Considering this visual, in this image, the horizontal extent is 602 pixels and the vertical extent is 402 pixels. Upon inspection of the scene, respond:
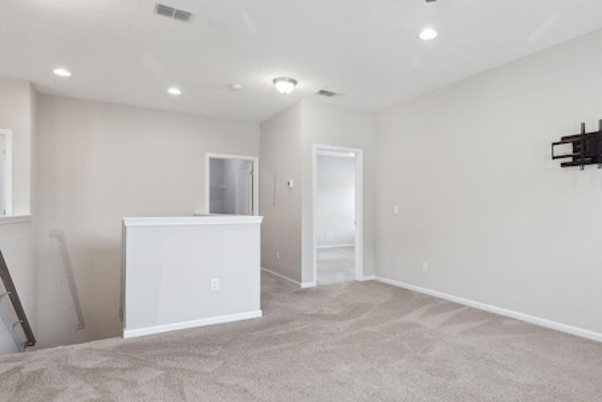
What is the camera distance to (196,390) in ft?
7.62

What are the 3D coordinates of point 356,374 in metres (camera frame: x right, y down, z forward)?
(0.40, 1.24, 2.42)

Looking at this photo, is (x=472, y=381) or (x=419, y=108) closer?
(x=472, y=381)

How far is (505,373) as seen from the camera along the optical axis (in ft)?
7.62

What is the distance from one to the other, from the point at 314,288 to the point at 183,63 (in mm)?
3296

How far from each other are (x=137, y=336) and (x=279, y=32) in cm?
305

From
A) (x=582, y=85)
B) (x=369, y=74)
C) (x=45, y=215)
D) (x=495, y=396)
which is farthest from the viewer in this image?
(x=45, y=215)

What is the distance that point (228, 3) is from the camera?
9.83 feet

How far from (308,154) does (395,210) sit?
1.58 meters

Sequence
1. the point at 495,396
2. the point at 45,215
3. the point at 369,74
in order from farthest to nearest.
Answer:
the point at 45,215
the point at 369,74
the point at 495,396

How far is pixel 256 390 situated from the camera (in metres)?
2.28

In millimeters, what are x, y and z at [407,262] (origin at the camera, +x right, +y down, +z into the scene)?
(1597, 909, 5045)

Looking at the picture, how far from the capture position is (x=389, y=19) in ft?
10.0

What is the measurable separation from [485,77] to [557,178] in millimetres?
1486

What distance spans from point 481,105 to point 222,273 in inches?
138

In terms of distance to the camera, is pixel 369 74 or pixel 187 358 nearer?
pixel 187 358

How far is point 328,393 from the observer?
7.19 feet

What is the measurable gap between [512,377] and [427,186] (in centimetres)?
288

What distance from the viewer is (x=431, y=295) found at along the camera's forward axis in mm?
4521

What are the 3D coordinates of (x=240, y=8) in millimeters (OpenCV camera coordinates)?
(-461, -1551, 3063)

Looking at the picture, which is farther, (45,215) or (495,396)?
(45,215)

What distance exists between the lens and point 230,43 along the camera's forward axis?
3701mm

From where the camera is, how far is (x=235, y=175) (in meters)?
8.83
